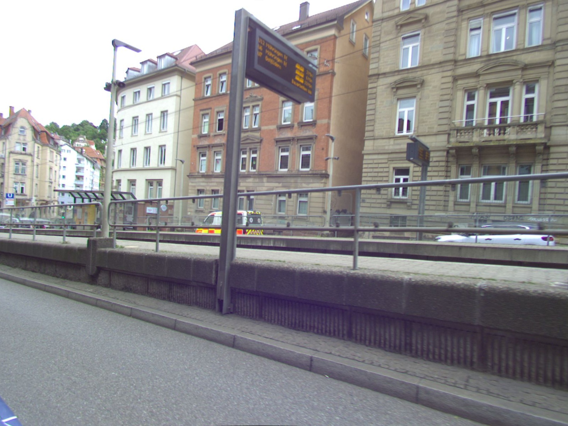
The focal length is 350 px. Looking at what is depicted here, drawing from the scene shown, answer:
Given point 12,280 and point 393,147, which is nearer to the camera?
point 12,280

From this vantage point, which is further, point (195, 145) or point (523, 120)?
point (195, 145)

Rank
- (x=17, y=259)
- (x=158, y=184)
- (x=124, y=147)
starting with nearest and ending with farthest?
(x=17, y=259) → (x=158, y=184) → (x=124, y=147)

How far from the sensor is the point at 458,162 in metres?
20.6

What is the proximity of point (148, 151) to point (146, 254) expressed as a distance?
34.8m

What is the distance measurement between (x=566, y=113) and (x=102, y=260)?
69.5ft

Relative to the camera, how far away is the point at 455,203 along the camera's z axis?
20.6 meters

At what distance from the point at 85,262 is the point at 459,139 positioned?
19.2 meters

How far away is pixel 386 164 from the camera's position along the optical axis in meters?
22.7

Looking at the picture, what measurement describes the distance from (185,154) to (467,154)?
25947 millimetres

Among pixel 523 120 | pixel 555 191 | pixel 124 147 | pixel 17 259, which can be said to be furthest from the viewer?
pixel 124 147

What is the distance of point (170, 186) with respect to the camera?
34.8 meters

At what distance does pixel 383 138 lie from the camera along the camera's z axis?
75.0 ft

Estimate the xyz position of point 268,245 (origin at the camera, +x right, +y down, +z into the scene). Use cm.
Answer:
(-63, 126, 1424)

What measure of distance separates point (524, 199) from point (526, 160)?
77.2 inches

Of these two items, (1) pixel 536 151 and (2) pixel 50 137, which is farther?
(2) pixel 50 137

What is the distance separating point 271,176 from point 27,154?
195 feet

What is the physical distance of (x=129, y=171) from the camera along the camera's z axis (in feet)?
128

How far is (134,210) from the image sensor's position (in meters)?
22.7

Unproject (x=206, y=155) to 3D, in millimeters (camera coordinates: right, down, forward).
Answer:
(-7663, -5546, 34602)

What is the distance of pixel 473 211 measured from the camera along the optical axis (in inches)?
787

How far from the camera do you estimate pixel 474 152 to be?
19.6 metres

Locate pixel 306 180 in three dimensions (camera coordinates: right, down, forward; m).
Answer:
(1.59, -2.31, 25.91)
